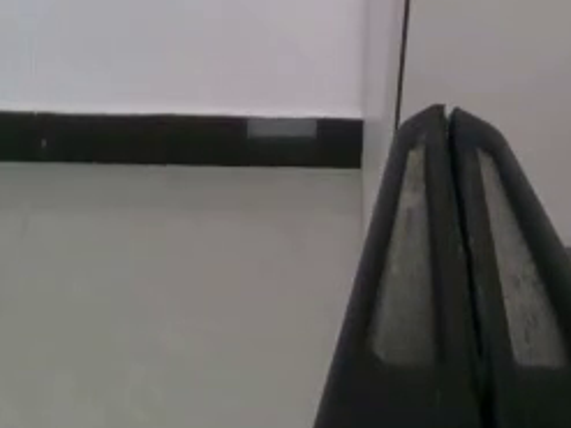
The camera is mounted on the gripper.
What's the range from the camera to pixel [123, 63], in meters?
0.904 m

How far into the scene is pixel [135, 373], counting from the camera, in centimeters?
78.2 cm

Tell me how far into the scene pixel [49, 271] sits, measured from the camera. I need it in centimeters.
87.1 cm

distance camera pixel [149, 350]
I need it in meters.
0.800 m

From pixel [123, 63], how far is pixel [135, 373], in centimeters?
36.2 cm

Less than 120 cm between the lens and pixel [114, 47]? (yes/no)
yes

